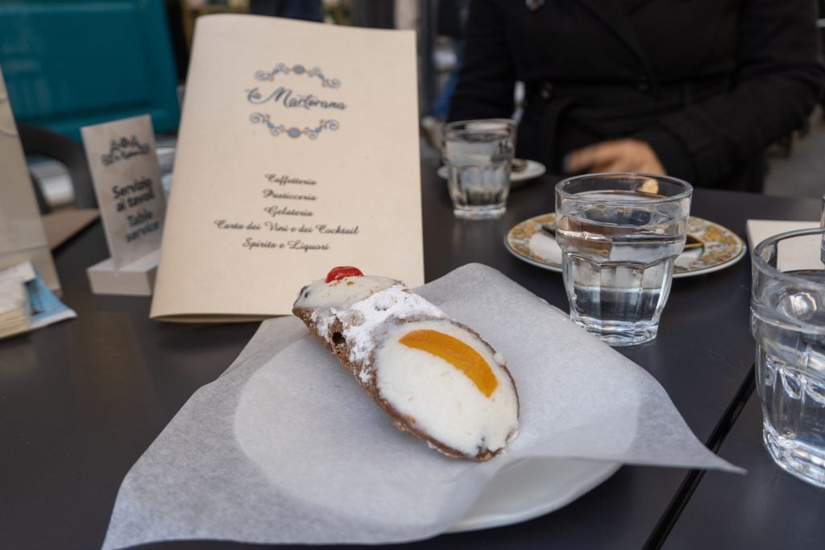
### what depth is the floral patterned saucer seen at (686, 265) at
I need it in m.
About 0.567 meters

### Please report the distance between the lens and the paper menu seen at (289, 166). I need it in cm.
About 55.8 centimeters

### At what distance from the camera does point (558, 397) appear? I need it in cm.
About 40.3 centimeters

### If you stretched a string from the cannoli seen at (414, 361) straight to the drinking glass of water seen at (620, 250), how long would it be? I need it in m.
About 0.142 meters

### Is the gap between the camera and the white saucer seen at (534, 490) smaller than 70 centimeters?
Yes

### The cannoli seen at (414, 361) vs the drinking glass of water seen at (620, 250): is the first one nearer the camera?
Yes

